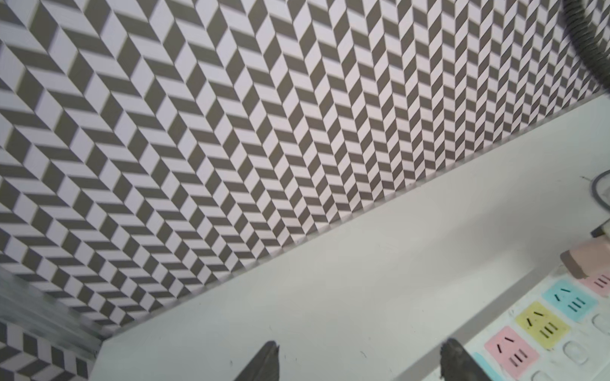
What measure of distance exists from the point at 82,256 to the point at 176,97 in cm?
27.4

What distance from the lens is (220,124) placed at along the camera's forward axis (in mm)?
386

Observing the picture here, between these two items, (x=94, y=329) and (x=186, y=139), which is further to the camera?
(x=94, y=329)

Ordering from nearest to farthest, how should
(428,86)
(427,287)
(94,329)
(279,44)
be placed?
(427,287) → (279,44) → (428,86) → (94,329)

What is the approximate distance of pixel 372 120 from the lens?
0.430 m

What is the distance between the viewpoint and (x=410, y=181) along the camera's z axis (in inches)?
19.97

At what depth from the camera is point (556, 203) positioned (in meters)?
0.329

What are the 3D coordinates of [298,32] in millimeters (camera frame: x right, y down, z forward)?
(-4, -195, 351)

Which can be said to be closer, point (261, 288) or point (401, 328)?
point (401, 328)

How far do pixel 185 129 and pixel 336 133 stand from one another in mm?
220

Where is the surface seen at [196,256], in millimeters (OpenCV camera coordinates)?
(-185, 111, 481)

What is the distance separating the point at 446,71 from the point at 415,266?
32.1 centimetres

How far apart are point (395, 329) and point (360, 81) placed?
0.339 m

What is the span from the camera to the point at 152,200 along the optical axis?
1.377ft

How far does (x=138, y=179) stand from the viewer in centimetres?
40.2

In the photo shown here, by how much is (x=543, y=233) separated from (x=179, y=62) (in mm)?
522

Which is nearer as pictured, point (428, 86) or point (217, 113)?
point (217, 113)

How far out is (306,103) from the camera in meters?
0.396

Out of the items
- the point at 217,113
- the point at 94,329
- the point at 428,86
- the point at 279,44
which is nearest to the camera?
the point at 279,44

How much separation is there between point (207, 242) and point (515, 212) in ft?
1.681

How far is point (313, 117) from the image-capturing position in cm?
40.8

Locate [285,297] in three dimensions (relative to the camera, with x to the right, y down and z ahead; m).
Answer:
(-0.026, 0.158, 0.398)

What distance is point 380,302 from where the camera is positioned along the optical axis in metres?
0.326
